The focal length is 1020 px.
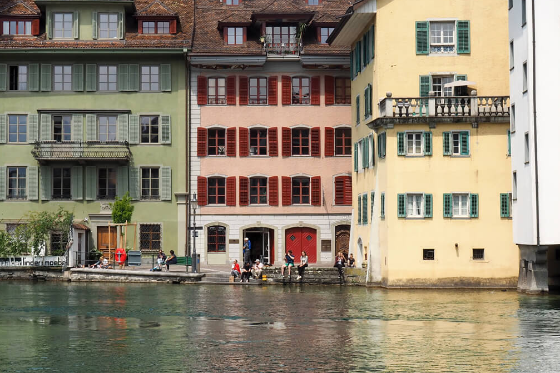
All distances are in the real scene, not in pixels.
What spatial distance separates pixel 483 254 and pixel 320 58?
1944 cm

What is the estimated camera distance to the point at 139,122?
63217 millimetres

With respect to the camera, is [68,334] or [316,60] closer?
[68,334]

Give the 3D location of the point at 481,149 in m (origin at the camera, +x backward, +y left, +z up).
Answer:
(-48.19, -9.48, 1.73)

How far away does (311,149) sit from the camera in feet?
208

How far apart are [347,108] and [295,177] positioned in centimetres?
544

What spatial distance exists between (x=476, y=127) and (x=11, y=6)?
31.1 meters

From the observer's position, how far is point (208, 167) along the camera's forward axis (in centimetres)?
6314

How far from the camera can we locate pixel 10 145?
205 feet

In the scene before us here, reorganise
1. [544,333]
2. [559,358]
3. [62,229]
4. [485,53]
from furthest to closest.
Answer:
[62,229], [485,53], [544,333], [559,358]

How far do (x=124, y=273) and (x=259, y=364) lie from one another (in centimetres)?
3354

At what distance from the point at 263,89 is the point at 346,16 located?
468 inches

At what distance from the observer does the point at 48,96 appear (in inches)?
2469

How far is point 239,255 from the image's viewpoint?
206 feet

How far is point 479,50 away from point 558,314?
65.1 ft

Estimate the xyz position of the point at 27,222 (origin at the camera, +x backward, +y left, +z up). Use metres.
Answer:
(-61.31, 15.23, -2.18)

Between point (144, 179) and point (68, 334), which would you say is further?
point (144, 179)

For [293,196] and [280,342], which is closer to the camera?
[280,342]

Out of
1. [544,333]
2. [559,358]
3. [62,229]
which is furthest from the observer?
[62,229]

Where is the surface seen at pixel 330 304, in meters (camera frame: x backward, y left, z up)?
(-38.64, -1.89, -4.45)

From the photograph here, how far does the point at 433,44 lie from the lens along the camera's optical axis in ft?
164

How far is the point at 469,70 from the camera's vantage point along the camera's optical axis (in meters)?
49.9

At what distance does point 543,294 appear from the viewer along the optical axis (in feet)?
142
